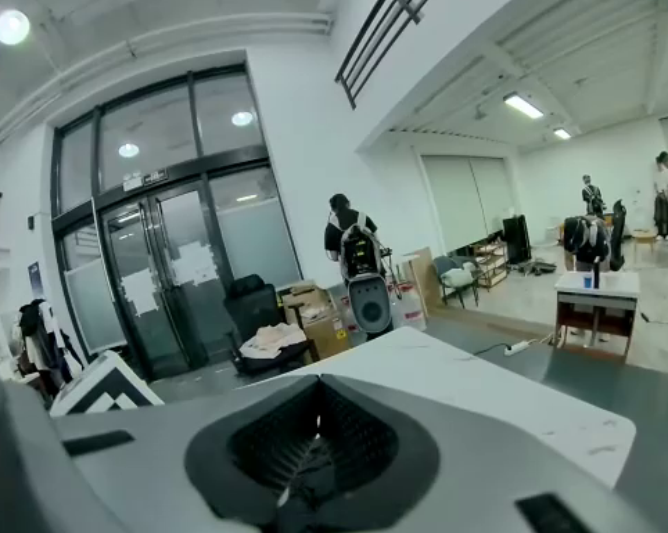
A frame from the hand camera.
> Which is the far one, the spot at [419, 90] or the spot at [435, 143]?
spot at [435, 143]
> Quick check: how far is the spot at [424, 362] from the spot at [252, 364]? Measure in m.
1.22
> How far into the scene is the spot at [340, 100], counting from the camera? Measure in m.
2.66
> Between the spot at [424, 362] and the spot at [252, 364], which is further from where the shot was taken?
spot at [252, 364]
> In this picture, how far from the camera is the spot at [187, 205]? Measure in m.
2.31
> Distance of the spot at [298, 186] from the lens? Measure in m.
2.51
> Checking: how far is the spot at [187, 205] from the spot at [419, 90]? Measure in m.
2.93
